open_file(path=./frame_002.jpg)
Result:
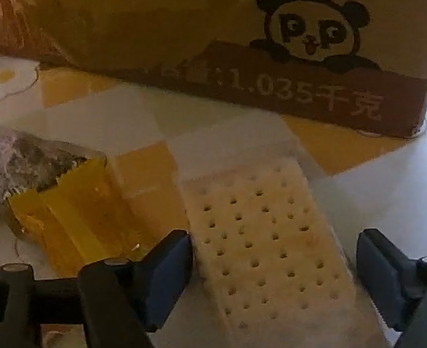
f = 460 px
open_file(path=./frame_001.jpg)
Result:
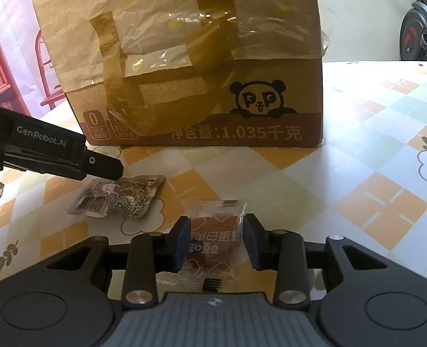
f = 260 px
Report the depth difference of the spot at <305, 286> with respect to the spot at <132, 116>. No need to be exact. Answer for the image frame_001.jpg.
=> Looks like -18 cm.
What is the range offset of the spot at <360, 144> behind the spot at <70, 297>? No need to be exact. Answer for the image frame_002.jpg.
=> By about 11 cm.
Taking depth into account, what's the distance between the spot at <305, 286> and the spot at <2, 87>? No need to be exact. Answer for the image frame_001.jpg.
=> Looks like 115 cm.
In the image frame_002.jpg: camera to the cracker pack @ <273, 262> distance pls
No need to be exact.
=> Around 13 cm.
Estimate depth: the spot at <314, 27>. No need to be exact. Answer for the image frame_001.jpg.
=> Roughly 15 cm from the viewpoint.
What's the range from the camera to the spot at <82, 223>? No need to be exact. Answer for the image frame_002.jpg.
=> Close to 17 cm.
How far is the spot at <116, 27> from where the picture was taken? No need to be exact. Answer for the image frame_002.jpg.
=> Depth: 20 cm.
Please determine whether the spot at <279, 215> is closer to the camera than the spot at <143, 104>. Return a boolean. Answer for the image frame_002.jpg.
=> true
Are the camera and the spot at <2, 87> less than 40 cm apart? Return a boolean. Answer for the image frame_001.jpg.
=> false
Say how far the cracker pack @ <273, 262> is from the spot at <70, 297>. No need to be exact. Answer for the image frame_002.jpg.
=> approx 6 cm
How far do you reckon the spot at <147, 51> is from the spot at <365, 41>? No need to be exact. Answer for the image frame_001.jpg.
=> About 158 cm, straight-line.
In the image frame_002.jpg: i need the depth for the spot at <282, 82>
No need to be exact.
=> Roughly 20 cm.
